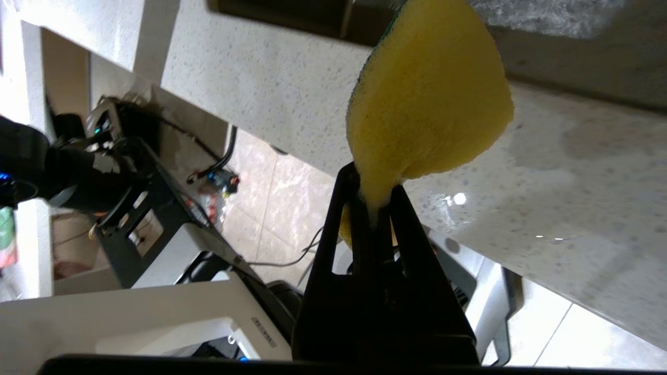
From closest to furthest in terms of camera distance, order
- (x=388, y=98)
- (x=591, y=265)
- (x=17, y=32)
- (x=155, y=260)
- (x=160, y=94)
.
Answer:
(x=388, y=98) → (x=591, y=265) → (x=155, y=260) → (x=17, y=32) → (x=160, y=94)

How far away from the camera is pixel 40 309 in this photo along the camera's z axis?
0.222m

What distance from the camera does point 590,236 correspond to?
17.6 cm

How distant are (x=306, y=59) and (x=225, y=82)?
0.121 m

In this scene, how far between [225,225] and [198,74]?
5.147 feet

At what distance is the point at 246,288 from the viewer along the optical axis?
42.3cm

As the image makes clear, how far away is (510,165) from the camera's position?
197 mm

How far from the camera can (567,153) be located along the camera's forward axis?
179 mm

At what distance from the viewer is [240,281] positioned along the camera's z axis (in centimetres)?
42.5

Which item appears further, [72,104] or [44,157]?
[72,104]

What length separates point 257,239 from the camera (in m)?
1.730

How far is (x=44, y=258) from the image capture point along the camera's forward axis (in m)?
1.116

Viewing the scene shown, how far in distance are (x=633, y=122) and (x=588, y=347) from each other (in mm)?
1045

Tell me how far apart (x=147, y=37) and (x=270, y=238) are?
1289mm

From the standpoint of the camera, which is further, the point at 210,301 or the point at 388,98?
the point at 210,301

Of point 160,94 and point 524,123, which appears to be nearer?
point 524,123

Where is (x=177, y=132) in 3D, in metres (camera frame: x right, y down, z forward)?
(-0.957, -0.357, 2.059)

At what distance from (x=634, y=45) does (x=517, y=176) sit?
0.789 feet

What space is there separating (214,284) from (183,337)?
0.074m

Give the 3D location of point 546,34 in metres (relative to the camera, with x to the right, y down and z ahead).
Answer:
(0.224, -0.164, 0.349)

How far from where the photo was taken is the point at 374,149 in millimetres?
111

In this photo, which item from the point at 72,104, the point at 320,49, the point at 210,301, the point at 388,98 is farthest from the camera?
the point at 72,104

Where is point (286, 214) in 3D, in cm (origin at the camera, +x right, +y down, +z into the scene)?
(-22.0, 11.5, 157.4)
